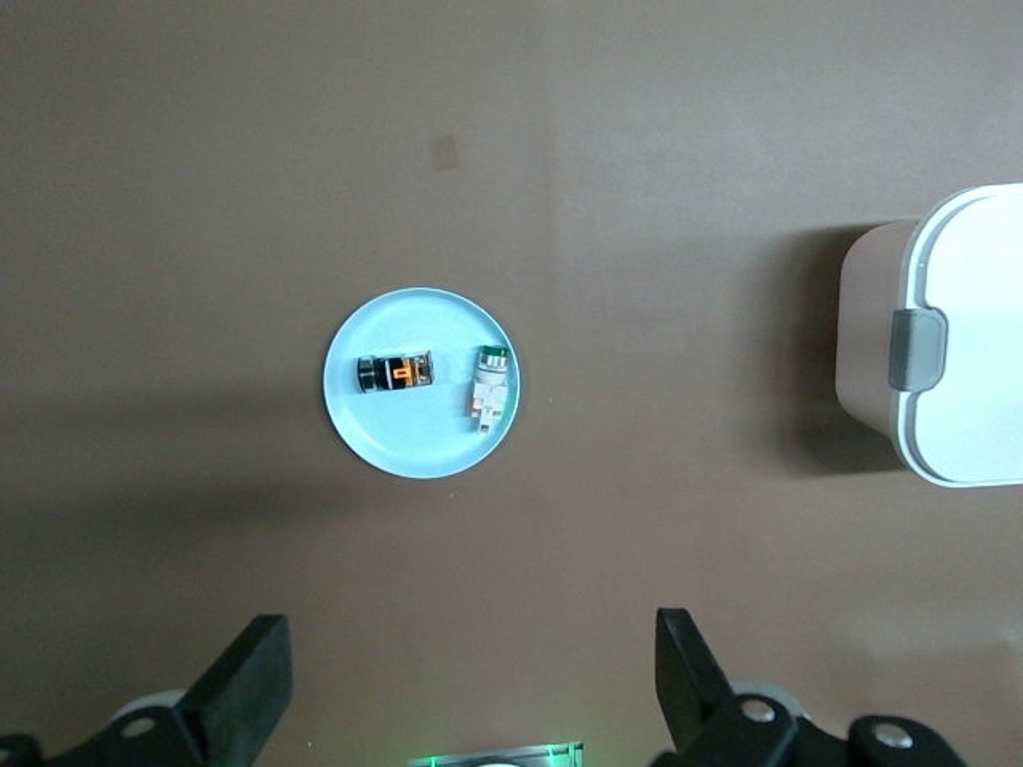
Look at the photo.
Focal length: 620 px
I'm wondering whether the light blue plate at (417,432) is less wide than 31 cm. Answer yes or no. yes
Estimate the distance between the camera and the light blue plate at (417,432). 61.3 cm
